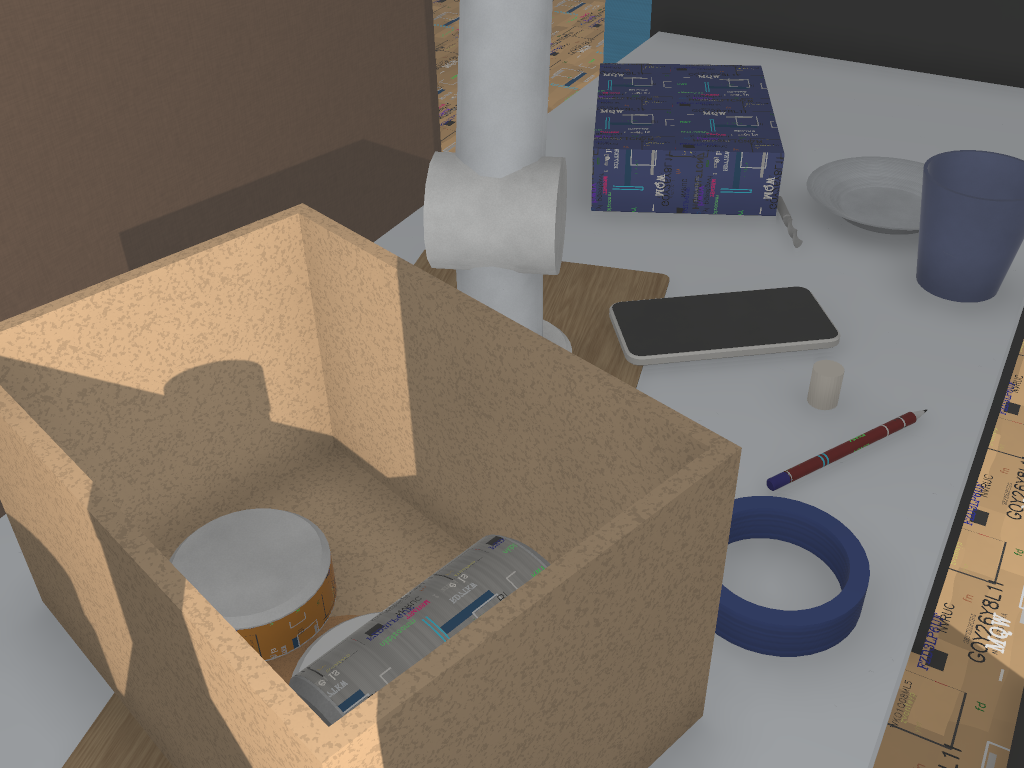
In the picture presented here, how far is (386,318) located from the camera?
0.558 m

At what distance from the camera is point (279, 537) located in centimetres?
55.8

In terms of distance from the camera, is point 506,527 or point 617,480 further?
point 506,527

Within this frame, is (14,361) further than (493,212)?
No

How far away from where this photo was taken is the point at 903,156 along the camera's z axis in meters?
1.026

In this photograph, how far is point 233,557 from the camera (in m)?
0.547

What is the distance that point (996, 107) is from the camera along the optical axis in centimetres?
112.0

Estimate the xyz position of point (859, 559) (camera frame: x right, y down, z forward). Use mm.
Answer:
(186, 94, 565)

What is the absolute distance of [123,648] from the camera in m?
0.459

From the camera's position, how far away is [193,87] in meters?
1.154

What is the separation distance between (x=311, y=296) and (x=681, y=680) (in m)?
0.300

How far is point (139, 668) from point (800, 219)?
26.89 inches

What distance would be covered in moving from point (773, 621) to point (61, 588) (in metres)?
0.352

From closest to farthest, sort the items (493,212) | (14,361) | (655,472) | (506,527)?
(655,472) → (14,361) → (506,527) → (493,212)

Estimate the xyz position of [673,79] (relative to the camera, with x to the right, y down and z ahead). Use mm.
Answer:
(159, -300, 1039)

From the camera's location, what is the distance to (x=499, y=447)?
529mm

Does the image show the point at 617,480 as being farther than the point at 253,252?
No

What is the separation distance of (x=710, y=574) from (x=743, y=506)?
0.532ft

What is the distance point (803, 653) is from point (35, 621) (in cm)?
41.0

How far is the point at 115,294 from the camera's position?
1.714ft

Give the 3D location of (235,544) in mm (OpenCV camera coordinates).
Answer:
(-145, 84, 555)

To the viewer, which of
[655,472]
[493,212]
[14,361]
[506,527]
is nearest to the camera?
[655,472]

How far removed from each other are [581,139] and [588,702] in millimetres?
759
